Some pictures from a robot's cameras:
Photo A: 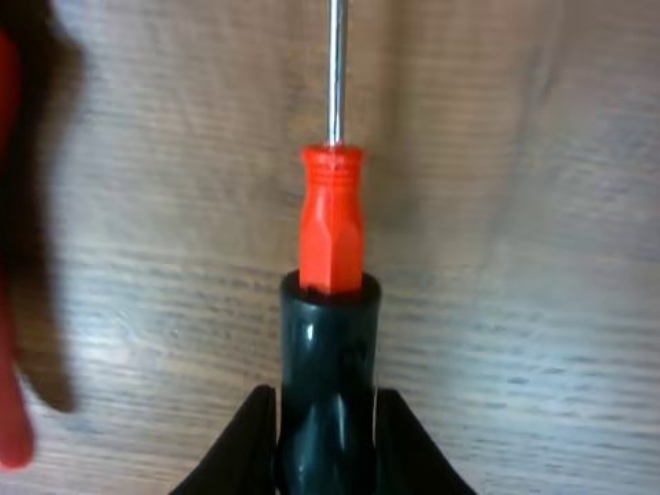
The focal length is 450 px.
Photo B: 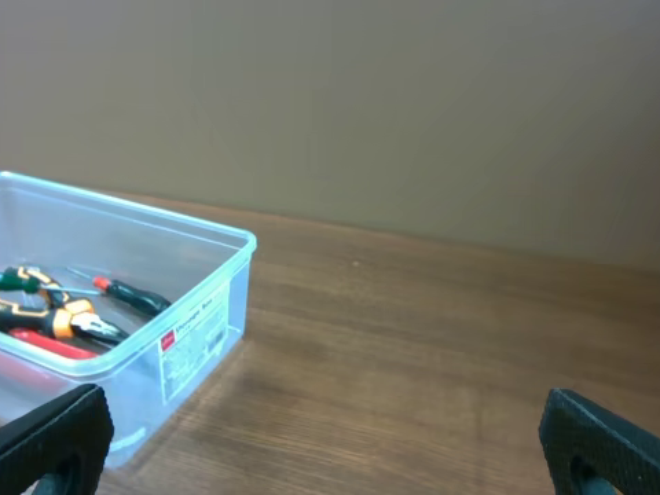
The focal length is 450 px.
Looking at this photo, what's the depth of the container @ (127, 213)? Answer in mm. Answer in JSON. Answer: {"answer_mm": 411}
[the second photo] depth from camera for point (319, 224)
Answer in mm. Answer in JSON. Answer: {"answer_mm": 648}
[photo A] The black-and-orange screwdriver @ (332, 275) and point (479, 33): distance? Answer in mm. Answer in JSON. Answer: {"answer_mm": 49}
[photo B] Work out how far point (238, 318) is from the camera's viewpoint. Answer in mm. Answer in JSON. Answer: {"answer_mm": 382}
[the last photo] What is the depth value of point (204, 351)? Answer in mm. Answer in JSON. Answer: {"answer_mm": 335}
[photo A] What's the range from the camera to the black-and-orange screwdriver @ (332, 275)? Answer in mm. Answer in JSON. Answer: {"answer_mm": 74}
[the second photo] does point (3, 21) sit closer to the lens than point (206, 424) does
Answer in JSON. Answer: {"answer": false}
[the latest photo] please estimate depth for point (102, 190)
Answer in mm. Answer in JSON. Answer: {"answer_mm": 708}
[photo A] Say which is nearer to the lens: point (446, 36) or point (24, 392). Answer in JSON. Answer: {"answer": "point (446, 36)"}
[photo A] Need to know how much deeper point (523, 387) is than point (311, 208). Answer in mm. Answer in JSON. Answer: {"answer_mm": 31}
